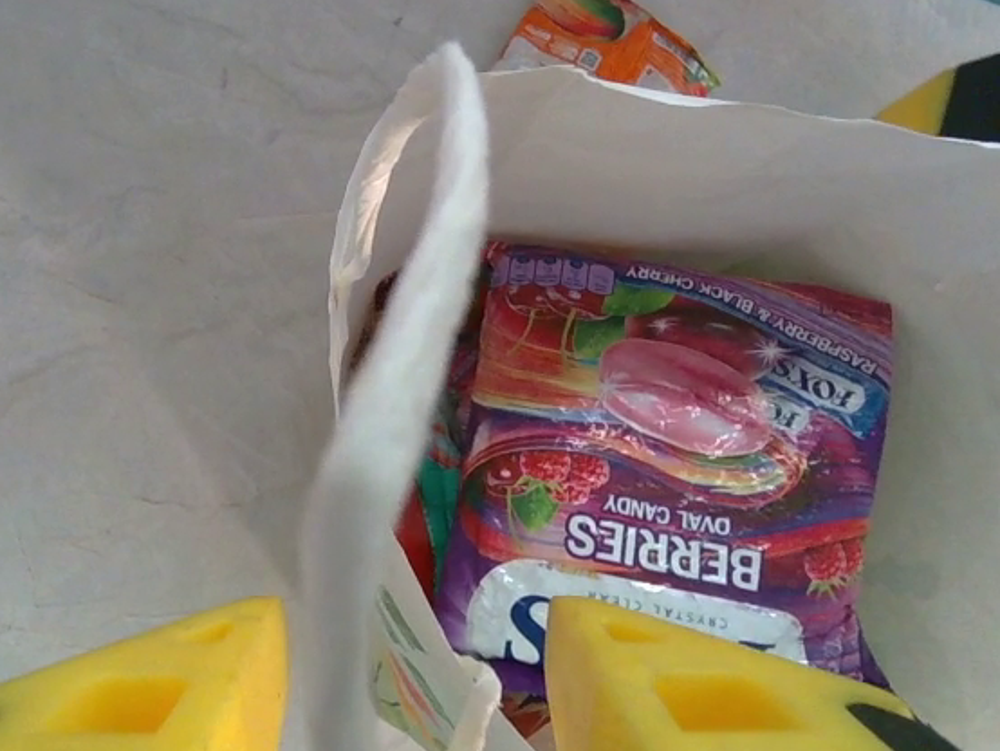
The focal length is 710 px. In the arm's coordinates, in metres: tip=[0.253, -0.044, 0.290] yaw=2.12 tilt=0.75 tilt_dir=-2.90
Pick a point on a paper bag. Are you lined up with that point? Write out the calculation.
Paper bag: pixel (694, 166)
Going straight down, the gripper lands at: (261, 573)
Error right in the image ≈ 0.091 m
Error up in the image ≈ 0.108 m
Image right, in the arm's axes = (cos(yaw), sin(yaw)) = (cos(2.12), sin(2.12)) = (-0.522, 0.853)
Image up, in the arm's axes = (-sin(yaw), cos(yaw)) = (-0.853, -0.522)
Move = error right × image right + error up × image up = 0.091 × (-0.522, 0.853) + 0.108 × (-0.853, -0.522) = (-0.140, 0.021) m
Target = tip + move = (0.253, -0.044) + (-0.140, 0.021) = (0.113, -0.023) m
Length of the move = √((-0.140)² + 0.021²) = 0.142 m
Lined up (within 0.02 m)? 0.142 ≥ 0.02, so no
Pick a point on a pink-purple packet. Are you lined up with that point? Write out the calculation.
Pink-purple packet: pixel (657, 473)
Going straight down, the gripper lands at: (261, 573)
Error right in the image ≈ 0.094 m
Error up in the image ≈ 0.031 m
Image right, in the arm's axes = (cos(yaw), sin(yaw)) = (cos(2.12), sin(2.12)) = (-0.522, 0.853)
Image up, in the arm's axes = (-sin(yaw), cos(yaw)) = (-0.853, -0.522)
Move = error right × image right + error up × image up = 0.094 × (-0.522, 0.853) + 0.031 × (-0.853, -0.522) = (-0.076, 0.064) m
Target = tip + move = (0.253, -0.044) + (-0.076, 0.064) = (0.177, 0.020) m
Length of the move = √((-0.076)² + 0.064²) = 0.099 m
Lined up (within 0.02 m)? 0.099 ≥ 0.02, so no
